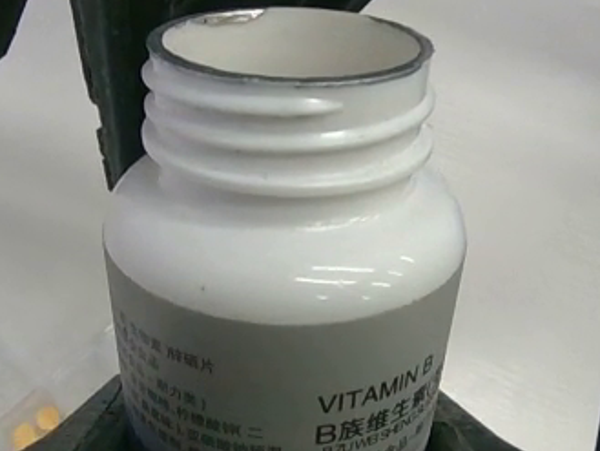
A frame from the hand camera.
Seen from the camera, which is farther off, the surface at column 92, row 358 or the surface at column 484, row 39?
(a) the surface at column 484, row 39
(b) the surface at column 92, row 358
-> (a) the surface at column 484, row 39
depth of the surface at column 310, row 311
(a) 8 centimeters
(b) 15 centimeters
-> (a) 8 centimeters
Is the surface at column 593, row 99 more remote from the camera than the surface at column 86, row 291?
(a) Yes
(b) No
-> (a) Yes
What's the depth to the surface at column 243, row 194?
(a) 14 centimeters
(b) 8 centimeters
-> (b) 8 centimeters
The surface at column 460, row 313 — depth?
(a) 76 centimeters
(b) 36 centimeters
-> (b) 36 centimeters
Give an estimate of the distance between the surface at column 92, row 358 and the surface at column 460, row 313.
(a) 18 centimeters
(b) 11 centimeters
-> (a) 18 centimeters
